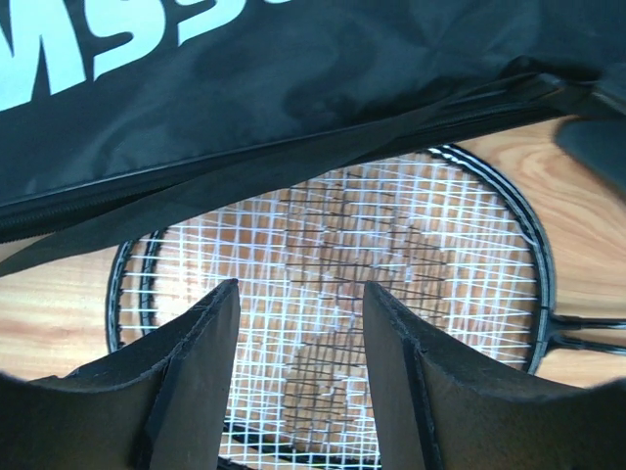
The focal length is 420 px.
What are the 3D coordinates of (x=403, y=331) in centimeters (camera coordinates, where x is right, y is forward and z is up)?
(2.1, 9.8, -2.2)

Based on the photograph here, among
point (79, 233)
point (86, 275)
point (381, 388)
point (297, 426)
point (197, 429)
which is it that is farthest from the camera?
point (297, 426)

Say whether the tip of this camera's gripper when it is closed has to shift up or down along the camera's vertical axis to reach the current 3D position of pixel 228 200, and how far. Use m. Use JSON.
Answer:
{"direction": "up", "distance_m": 0.035}

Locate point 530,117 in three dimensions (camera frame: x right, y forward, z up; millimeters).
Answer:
(111, 217, 60)

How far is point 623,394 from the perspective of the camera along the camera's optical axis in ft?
0.110

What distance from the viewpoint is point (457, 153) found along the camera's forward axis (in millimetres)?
231

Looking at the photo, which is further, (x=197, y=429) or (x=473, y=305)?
(x=473, y=305)

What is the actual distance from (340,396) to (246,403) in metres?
0.054

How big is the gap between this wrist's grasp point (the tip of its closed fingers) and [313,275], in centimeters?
8.3

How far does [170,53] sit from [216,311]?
144mm

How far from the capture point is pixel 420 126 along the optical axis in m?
0.202

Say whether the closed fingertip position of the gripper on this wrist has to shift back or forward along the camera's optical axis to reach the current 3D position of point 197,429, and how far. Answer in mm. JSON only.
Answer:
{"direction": "back", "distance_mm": 61}

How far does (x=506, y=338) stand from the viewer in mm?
256

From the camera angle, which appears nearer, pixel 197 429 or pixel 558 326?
pixel 197 429

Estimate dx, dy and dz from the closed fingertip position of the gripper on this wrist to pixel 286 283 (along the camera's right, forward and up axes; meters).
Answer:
(-0.010, 0.082, -0.008)

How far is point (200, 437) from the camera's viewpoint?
91 millimetres

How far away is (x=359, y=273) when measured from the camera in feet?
0.774

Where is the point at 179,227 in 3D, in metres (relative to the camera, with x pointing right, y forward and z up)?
(-0.070, 0.219, 0.004)

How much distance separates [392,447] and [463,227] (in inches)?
6.54

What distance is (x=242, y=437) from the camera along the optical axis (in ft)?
0.775

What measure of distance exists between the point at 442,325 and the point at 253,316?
4.33 inches

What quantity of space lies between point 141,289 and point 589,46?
261mm

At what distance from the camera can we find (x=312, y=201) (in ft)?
0.742

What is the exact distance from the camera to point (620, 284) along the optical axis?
273 millimetres

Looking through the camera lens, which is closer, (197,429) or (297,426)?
(197,429)

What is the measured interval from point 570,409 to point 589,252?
27.0 centimetres

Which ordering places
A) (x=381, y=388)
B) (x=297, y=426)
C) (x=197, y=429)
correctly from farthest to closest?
1. (x=297, y=426)
2. (x=381, y=388)
3. (x=197, y=429)
